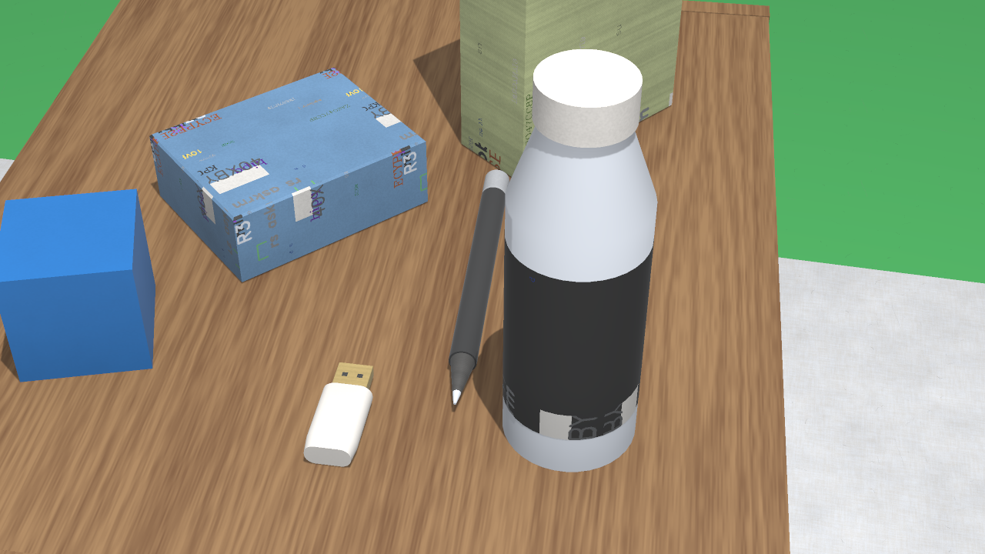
Any idea how far the bottle seen at [577, 265] is from pixel [953, 459]? Measure in centimetres. Return JSON. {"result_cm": 75.0}
From the camera, how far is the box seen at [289, 171]? Measure in centimetres. Return JSON. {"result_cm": 53.5}
How far does the camera sit from the cube seen at [76, 285]? Measure in centimetres. Return JSON. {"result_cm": 46.9}
Could you work out the distance between pixel [41, 431] and the cube seen at [76, 285]? Measure in centimetres. Return JSON. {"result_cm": 5.1}
The bottle seen at [577, 265] and the pen seen at [477, 281]: which is further from the camera? Return JSON. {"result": "pen"}
Tell me by how much pixel [953, 459] is farther from the camera than pixel [659, 28]. Measure in centimetres. Return JSON. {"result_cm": 47.8}
